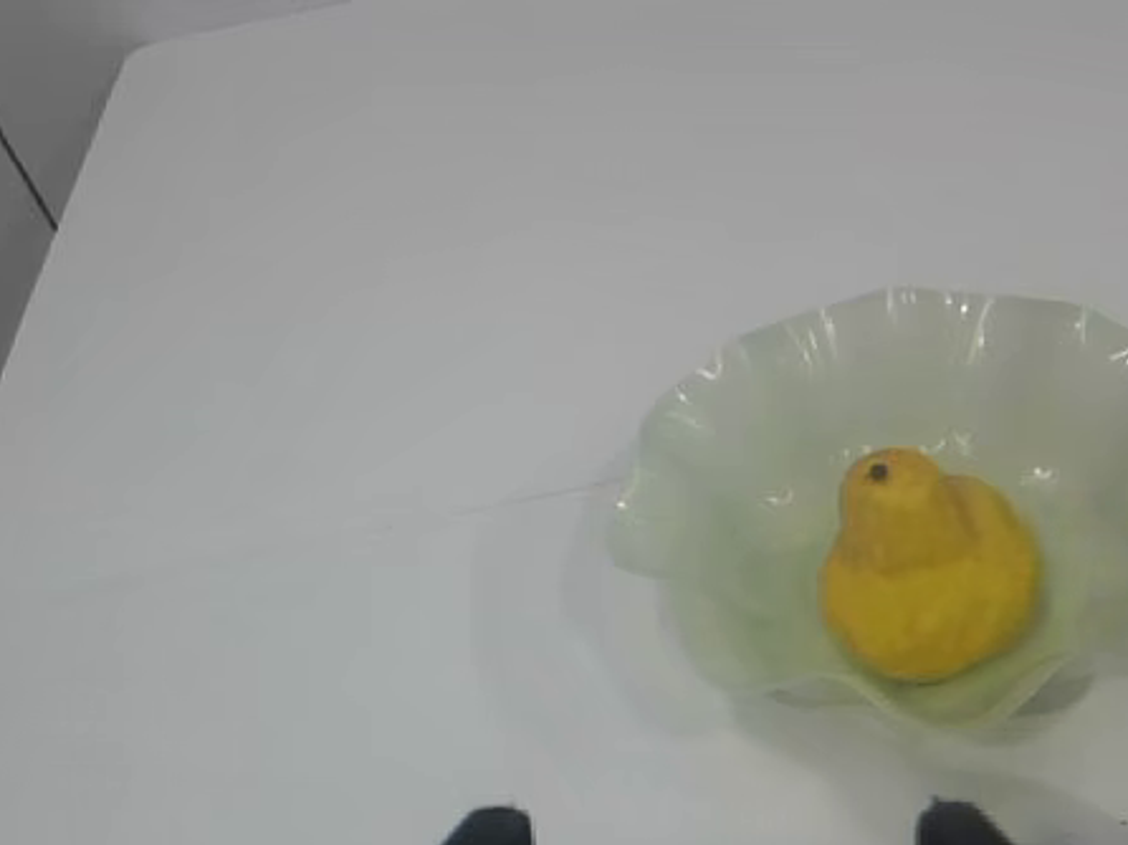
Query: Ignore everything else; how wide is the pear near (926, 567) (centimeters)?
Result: 6.9 cm
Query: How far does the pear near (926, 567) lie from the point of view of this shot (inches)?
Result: 15.6 in
